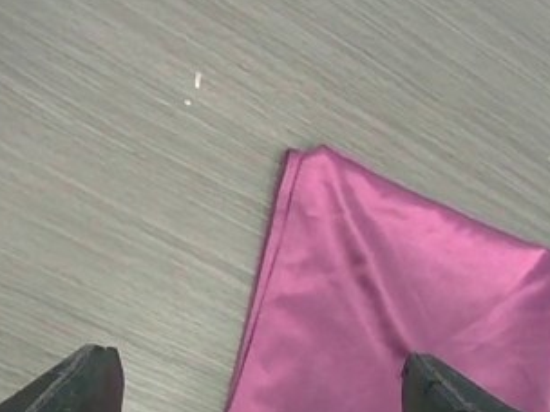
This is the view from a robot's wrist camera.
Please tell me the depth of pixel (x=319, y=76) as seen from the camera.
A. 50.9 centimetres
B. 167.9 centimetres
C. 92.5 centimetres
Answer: A
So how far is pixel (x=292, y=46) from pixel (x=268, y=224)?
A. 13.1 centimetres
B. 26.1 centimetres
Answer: A
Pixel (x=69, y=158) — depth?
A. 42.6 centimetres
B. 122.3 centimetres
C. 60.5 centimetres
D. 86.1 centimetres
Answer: A
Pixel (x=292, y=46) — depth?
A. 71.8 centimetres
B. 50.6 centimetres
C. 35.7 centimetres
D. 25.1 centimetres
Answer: B
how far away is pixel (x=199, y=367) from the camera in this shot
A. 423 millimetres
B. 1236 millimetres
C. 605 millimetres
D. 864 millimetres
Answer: A
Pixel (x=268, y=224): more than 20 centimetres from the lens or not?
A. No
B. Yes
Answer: B
